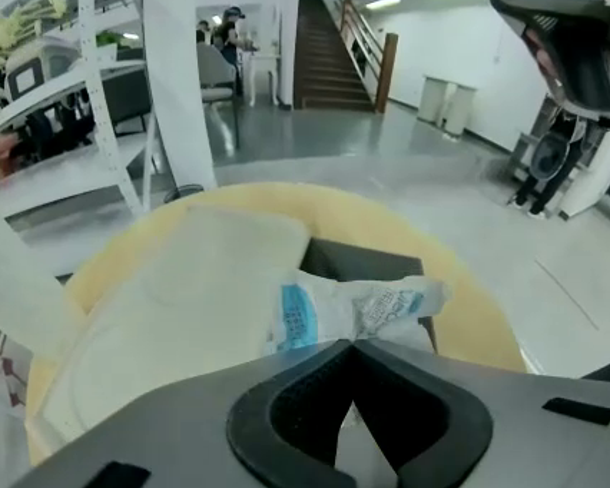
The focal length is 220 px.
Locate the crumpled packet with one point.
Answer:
(357,308)

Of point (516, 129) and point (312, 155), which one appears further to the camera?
point (516, 129)

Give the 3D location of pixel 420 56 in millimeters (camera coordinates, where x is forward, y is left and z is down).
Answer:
(2993, -2089, -3697)

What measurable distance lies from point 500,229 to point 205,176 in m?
2.379

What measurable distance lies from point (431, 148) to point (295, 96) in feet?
6.364

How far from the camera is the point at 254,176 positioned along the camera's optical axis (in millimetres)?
1541

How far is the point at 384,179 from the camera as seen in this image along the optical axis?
180.7cm

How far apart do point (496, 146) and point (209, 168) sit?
3607 mm

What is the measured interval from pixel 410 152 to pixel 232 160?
5.065 ft

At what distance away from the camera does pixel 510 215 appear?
1.572 m

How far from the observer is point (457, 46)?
2202mm

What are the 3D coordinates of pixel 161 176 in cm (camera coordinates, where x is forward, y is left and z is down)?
(137.8, 101.0, -45.0)

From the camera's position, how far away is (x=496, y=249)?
1.274 metres

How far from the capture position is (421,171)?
1.832 meters

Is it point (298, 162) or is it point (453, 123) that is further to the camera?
point (453, 123)

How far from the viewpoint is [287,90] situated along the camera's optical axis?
260.4 cm

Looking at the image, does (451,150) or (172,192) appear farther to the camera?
(451,150)

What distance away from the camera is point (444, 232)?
4.657 ft
